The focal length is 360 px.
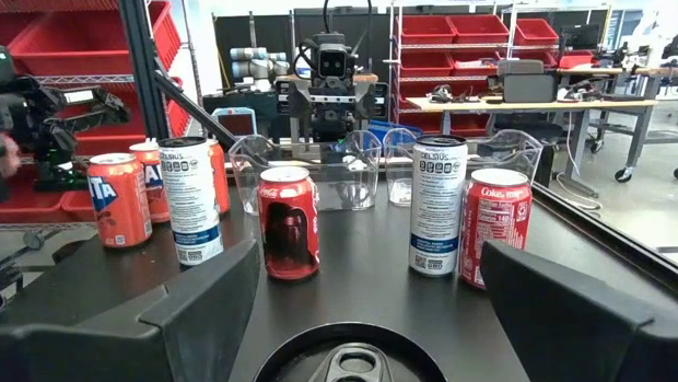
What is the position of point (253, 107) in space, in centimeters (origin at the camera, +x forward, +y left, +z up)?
(296.5, 72.1, 69.7)

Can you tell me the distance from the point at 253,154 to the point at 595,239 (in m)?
0.573

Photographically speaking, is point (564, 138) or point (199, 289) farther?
point (564, 138)

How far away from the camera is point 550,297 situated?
0.253 feet

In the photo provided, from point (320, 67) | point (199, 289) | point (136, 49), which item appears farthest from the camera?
point (136, 49)

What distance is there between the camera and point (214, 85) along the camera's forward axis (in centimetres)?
380.4

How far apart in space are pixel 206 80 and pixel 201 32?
1.601 feet

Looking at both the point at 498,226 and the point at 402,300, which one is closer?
the point at 498,226

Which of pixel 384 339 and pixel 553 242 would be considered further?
pixel 553 242

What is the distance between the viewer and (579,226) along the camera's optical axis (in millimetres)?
531

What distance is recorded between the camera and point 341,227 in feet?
1.819

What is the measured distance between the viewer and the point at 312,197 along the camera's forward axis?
39.8 cm

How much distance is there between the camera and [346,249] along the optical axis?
1.600 ft

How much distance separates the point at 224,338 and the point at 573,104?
340.9 centimetres

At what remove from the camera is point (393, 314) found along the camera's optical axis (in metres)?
0.361

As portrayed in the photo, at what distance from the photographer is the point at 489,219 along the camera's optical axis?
13.93 inches

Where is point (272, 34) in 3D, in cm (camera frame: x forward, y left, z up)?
(406.7, 76.5, 180.4)

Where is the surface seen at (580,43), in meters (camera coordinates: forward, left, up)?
(3.563, -2.449, 1.500)

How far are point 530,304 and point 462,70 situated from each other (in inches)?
159.45

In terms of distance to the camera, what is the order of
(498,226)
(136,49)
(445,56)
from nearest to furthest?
(498,226), (136,49), (445,56)

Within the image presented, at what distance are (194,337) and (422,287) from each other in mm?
367

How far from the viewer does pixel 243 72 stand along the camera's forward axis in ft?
10.529

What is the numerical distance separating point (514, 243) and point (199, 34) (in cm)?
407.8
